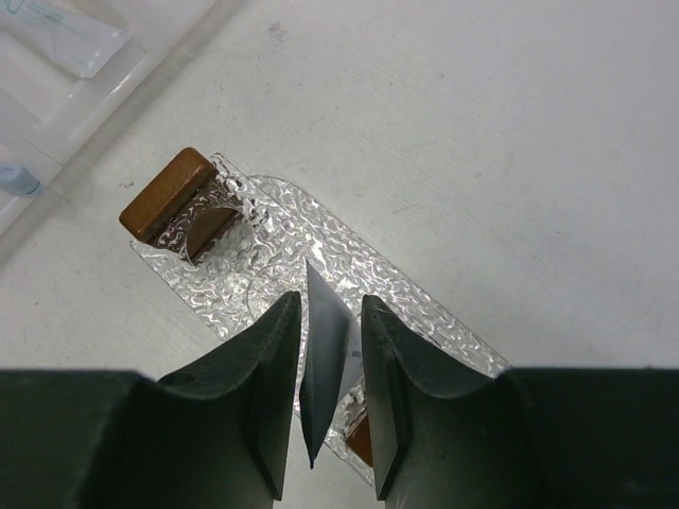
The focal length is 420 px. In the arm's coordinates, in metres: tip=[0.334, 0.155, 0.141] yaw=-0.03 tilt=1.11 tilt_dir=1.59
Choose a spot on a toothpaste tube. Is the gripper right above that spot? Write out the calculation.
Toothpaste tube: at (76, 41)
Spot straight below the gripper: (351, 329)
Offset right in the picture ≈ -0.199 m
Offset up in the picture ≈ 0.206 m
Picture right, in the arm's axes = (cos(yaw), sin(yaw)) = (cos(-0.03), sin(-0.03)) = (1.000, -0.030)
Picture up, in the arm's axes = (-sin(yaw), cos(yaw)) = (0.030, 1.000)
Move = offset right * picture right + offset up * picture up = -0.199 * (1.000, -0.030) + 0.206 * (0.030, 1.000) = (-0.193, 0.212) m
Target = tip + move = (0.334, 0.155) + (-0.193, 0.212) = (0.141, 0.367) m
Distance to move = sqrt((-0.193)^2 + 0.212^2) = 0.287 m
Lined up (within 0.02 m)? 0.287 >= 0.02, so no
